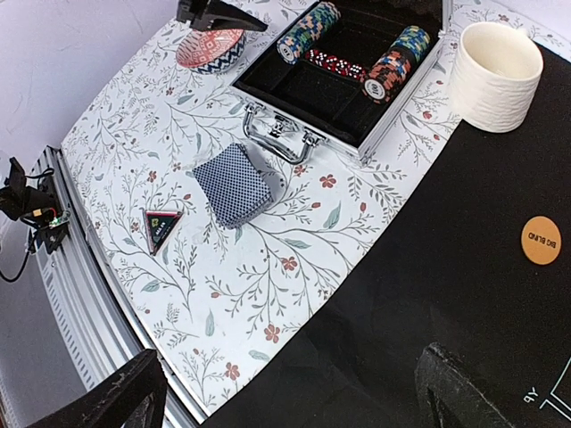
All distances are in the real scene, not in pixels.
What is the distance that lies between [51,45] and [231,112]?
49.5 cm

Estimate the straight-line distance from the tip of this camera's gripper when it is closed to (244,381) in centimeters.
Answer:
22.8

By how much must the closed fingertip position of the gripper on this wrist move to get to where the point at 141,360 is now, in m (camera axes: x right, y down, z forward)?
(-0.049, -0.004, -0.010)

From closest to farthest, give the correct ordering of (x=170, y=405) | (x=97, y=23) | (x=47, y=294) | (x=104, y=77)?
(x=170, y=405), (x=47, y=294), (x=97, y=23), (x=104, y=77)

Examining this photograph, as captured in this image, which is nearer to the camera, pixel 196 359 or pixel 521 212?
pixel 521 212

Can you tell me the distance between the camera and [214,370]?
0.961ft

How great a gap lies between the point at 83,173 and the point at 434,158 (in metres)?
0.568

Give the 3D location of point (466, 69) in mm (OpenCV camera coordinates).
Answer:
(173, -139, 237)

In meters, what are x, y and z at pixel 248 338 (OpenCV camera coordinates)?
(-0.040, 0.130, 0.294)

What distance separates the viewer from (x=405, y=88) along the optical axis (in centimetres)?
29.2

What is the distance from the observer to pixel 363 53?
35.4 centimetres

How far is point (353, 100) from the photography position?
326mm

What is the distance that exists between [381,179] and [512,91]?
0.164 metres

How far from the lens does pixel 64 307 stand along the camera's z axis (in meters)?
0.394

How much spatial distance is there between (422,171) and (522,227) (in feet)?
0.399

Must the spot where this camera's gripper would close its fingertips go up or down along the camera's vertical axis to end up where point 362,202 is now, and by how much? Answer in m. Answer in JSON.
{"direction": "up", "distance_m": 0.062}

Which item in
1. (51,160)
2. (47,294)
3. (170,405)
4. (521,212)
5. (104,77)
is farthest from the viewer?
(104,77)

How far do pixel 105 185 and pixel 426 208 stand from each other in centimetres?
46.9

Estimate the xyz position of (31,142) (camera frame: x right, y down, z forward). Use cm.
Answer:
(-62.4, -17.2, 54.8)

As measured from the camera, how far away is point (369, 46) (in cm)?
35.6

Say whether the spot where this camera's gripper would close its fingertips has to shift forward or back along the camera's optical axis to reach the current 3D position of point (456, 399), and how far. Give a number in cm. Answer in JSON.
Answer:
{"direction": "back", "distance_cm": 2.6}

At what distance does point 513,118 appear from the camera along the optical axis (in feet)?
0.811

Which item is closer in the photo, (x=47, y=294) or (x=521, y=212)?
(x=521, y=212)

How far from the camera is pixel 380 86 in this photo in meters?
0.297

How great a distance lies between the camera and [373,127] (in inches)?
11.36

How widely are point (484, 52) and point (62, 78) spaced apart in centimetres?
78.9

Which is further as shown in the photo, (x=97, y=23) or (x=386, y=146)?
(x=97, y=23)
